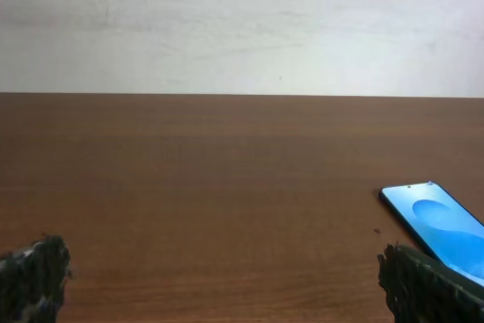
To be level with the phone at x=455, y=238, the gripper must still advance 18.5 cm.
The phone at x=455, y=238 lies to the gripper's right.
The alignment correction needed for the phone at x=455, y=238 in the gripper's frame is 21.9 cm to the right and 16.0 cm down.
